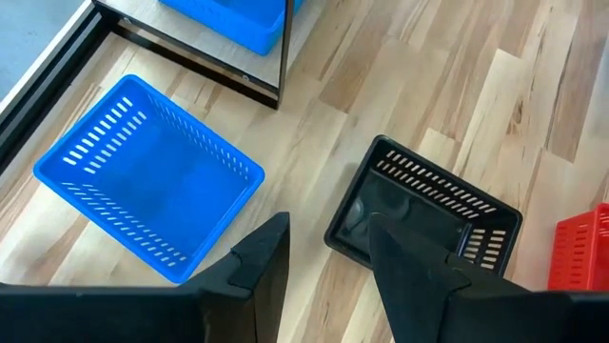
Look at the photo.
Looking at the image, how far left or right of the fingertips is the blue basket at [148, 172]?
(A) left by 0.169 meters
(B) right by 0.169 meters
A
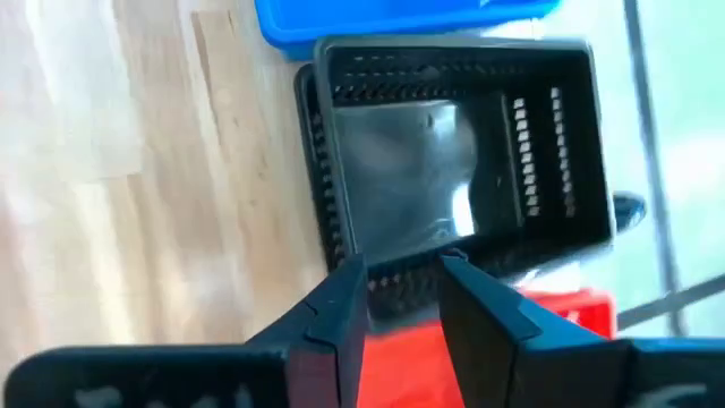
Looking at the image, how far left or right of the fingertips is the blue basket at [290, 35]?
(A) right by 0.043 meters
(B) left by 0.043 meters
B
